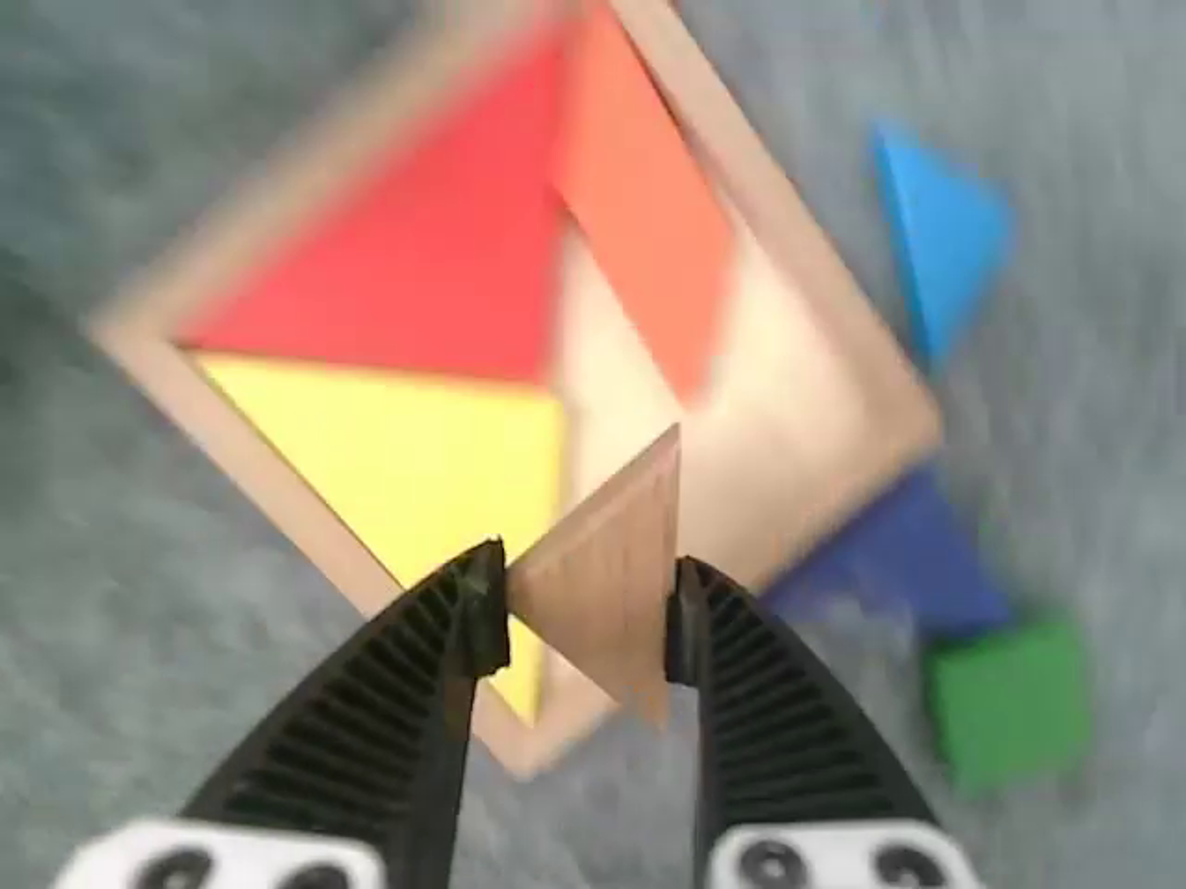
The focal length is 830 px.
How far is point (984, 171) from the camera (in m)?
0.18
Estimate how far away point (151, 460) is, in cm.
16.9
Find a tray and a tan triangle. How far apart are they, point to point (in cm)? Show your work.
Tray: at (141, 341), depth ≈ 15.9 cm
Tan triangle: at (612, 554), depth ≈ 12.2 cm
Gap in the image plane ≈ 9.6 cm
Depth gap = 15.9 - 12.2 = 3.7 cm
Straight-line distance = sqrt(gap in the image plane^2 + depth gap^2) = sqrt(9.6^2 + 3.7^2) = 10.3 cm
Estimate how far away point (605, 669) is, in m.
0.13
